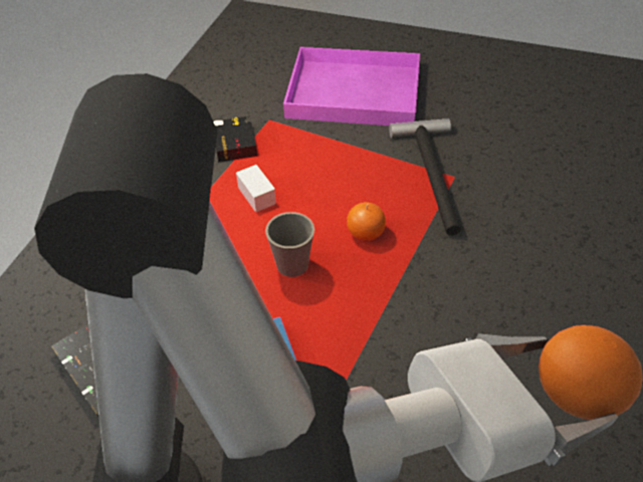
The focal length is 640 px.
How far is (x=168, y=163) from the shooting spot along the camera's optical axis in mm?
341

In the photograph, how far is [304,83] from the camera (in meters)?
1.345

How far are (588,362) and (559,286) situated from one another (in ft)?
1.568

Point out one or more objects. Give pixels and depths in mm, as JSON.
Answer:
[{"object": "hammer", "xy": [431, 165], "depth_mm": 1143}, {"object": "tray", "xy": [353, 86], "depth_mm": 1335}, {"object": "box", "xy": [235, 139], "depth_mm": 1190}, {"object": "block", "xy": [256, 188], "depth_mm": 1089}]

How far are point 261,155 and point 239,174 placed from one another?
0.105 meters

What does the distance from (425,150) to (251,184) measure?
32.2cm

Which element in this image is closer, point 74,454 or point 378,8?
point 74,454

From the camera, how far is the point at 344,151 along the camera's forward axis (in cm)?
120.7

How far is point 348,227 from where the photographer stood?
104.5 centimetres

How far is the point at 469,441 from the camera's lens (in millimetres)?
486

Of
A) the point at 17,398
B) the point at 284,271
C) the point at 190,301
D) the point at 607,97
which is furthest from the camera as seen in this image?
the point at 607,97

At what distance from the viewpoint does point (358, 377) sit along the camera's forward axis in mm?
896

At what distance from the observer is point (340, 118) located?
1258 mm

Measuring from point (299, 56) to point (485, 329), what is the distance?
2.379ft

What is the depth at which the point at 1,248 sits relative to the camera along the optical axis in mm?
1879

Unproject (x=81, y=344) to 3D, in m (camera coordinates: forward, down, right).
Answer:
(0.912, 0.150, -0.346)

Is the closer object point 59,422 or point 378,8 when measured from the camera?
point 59,422

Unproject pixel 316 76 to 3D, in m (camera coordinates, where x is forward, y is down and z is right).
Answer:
(1.361, -0.347, -0.010)
